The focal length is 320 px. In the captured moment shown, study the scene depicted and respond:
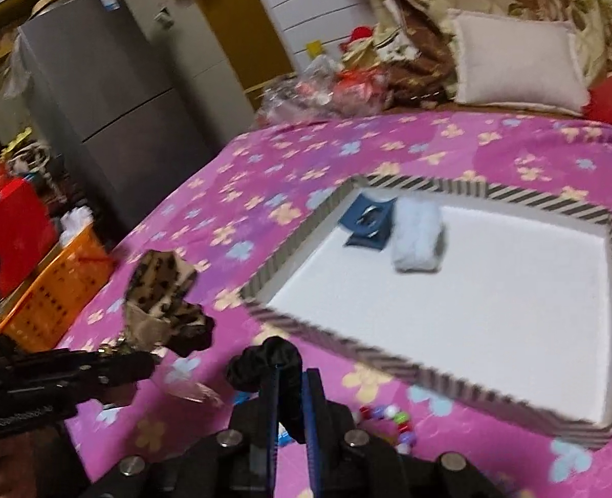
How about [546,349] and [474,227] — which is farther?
[474,227]

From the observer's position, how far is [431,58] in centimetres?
75.7

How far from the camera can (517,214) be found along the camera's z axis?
0.28 meters

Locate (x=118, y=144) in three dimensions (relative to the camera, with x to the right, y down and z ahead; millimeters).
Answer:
(-781, -480, 1117)

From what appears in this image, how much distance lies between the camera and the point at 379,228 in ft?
1.03

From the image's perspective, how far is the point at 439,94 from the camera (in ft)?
2.54

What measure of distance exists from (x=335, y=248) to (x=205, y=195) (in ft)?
1.48

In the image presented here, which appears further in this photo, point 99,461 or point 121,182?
point 121,182

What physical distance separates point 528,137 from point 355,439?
55.3 cm

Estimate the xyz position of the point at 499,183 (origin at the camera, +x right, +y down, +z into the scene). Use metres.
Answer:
(0.256, -0.095, 0.353)

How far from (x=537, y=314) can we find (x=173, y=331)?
0.883ft

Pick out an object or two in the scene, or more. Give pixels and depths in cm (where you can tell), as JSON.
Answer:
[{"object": "blue clip", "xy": [368, 222]}, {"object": "orange basket", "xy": [59, 288], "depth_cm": 46.4}, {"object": "red bag", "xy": [9, 222]}, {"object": "black scrunchie", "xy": [259, 360], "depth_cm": 13.0}, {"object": "grey fridge", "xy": [110, 98], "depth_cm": 105.2}]

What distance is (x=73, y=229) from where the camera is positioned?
51.1 centimetres

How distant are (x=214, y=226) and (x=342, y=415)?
492 millimetres

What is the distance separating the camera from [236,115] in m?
1.61

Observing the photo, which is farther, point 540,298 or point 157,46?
point 157,46

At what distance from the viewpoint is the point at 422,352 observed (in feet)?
0.71

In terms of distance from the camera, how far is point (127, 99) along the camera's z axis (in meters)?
1.12
